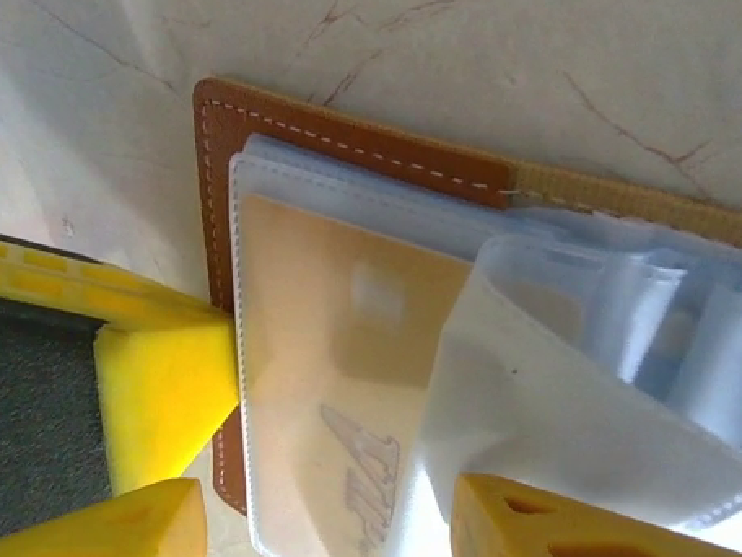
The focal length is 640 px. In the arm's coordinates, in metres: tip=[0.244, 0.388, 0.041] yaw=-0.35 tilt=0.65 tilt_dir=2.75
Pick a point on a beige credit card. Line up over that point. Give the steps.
Beige credit card: pixel (340, 399)
Going straight down, the gripper lands at: (384, 454)
Error right in the image ≈ -0.008 m
Error up in the image ≈ 0.007 m
Image right, in the arm's axes = (cos(yaw), sin(yaw)) = (cos(-0.35), sin(-0.35)) = (0.939, -0.343)
Image up, in the arm's axes = (-sin(yaw), cos(yaw)) = (0.343, 0.939)
Move = error right * image right + error up * image up = -0.008 * (0.939, -0.343) + 0.007 * (0.343, 0.939) = (-0.005, 0.009) m
Target = tip + move = (0.244, 0.388) + (-0.005, 0.009) = (0.239, 0.397) m
Distance to move = sqrt((-0.005)^2 + 0.009^2) = 0.010 m
Lined up before the move (within 0.02 m)? 0.010 < 0.02, so yes
